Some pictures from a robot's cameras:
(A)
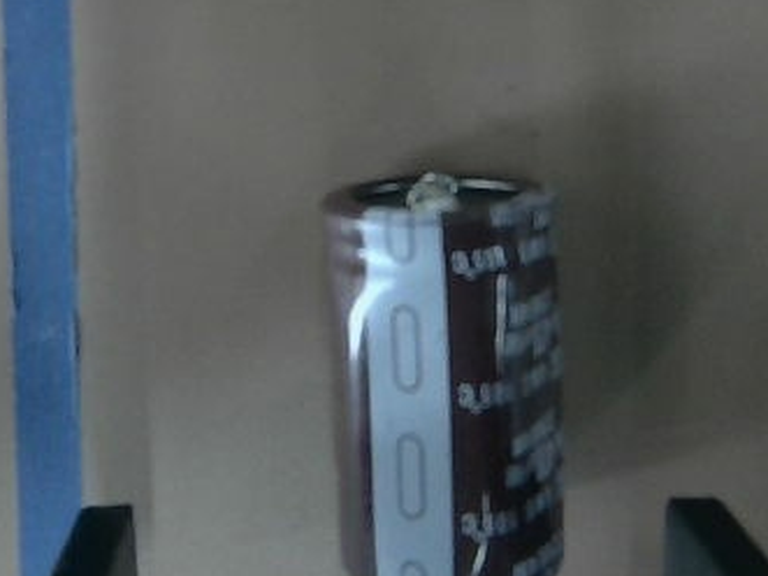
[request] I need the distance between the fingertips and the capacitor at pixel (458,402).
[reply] 1.7 inches.
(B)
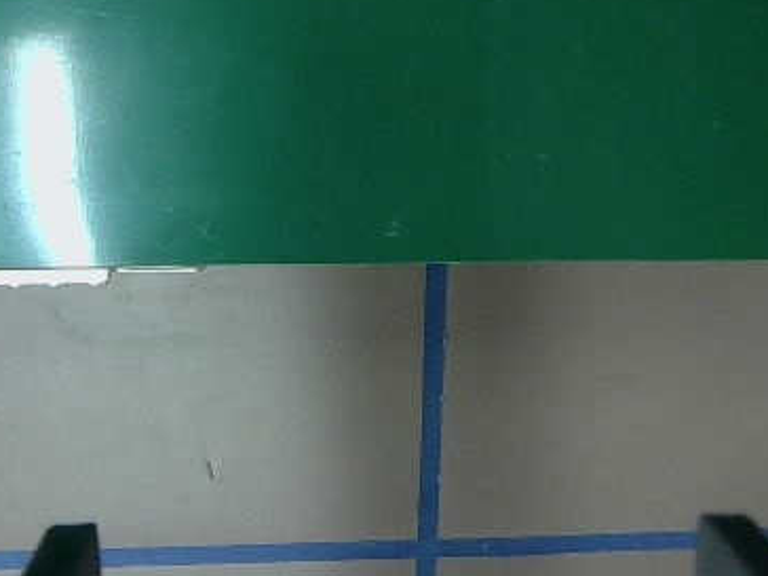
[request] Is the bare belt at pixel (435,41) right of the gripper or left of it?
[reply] Right.
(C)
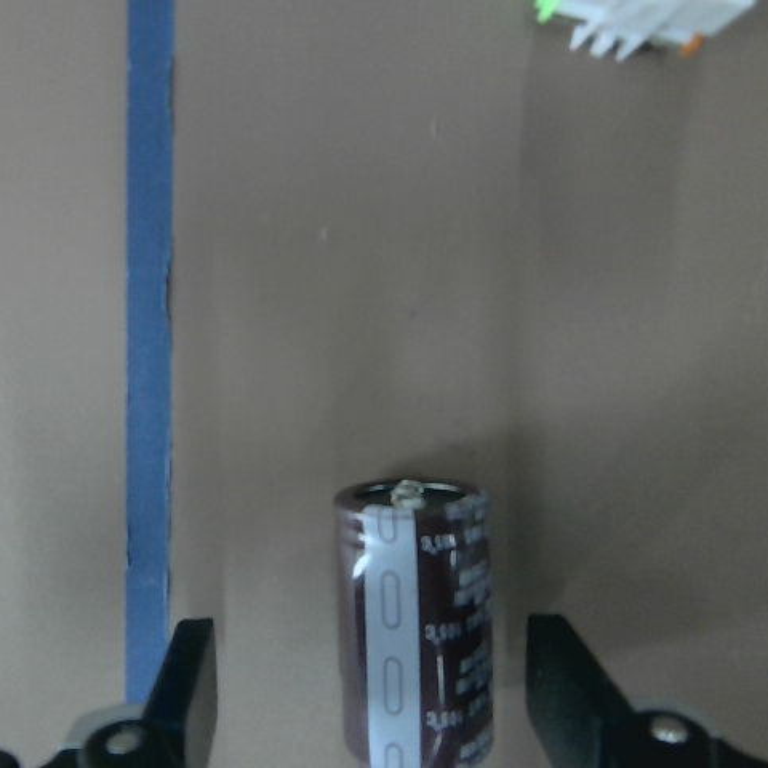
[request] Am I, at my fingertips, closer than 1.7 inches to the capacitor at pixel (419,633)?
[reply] Yes.
